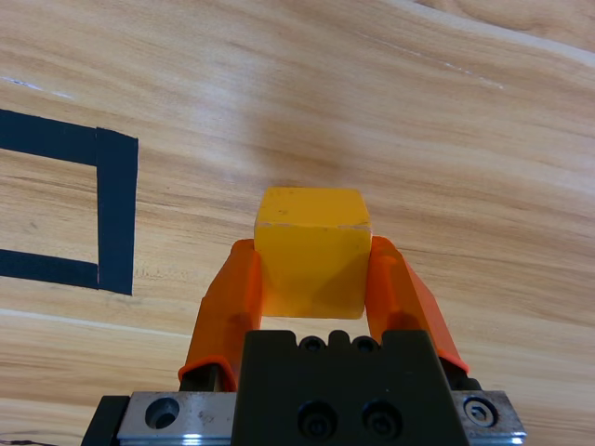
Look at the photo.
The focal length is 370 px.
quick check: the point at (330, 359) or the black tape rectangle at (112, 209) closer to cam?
the point at (330, 359)
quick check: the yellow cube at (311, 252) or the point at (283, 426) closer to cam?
the point at (283, 426)
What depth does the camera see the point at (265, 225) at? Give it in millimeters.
126 mm
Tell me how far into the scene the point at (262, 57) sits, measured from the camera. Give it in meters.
0.163 m
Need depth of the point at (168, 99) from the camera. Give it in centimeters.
17.0 cm
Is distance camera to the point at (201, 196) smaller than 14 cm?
nope
